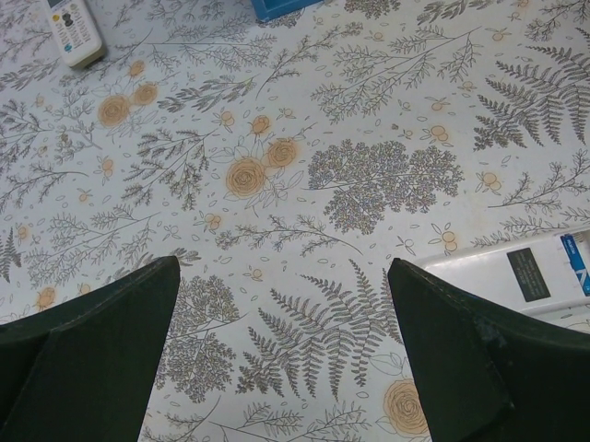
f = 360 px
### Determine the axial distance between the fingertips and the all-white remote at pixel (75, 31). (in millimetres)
351 mm.

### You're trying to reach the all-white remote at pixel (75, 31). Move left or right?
Left.

